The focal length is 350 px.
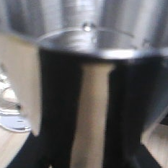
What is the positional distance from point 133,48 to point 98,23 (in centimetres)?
1.3

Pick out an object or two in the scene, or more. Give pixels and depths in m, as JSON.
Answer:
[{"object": "jigger", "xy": [102, 29], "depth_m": 0.108}]

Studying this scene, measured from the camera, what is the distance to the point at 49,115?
7.0 centimetres

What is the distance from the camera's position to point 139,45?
0.345 ft

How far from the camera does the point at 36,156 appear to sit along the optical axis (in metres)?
0.088

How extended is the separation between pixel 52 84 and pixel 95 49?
0.166 ft

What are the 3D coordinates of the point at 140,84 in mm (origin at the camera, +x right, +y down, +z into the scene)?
(10, 0, 61)

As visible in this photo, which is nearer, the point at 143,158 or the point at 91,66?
the point at 91,66

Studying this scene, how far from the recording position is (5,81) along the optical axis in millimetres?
289

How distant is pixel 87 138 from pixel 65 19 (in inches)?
1.77

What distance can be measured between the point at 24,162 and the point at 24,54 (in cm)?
3.5

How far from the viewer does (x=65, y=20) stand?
4.15 inches

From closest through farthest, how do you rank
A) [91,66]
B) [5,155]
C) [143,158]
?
[91,66]
[143,158]
[5,155]

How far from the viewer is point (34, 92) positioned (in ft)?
0.217

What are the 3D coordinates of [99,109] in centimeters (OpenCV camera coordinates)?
(0.3, 0.5, 6.5)

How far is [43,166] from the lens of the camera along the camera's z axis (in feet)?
0.291

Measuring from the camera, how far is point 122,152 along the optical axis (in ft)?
0.263
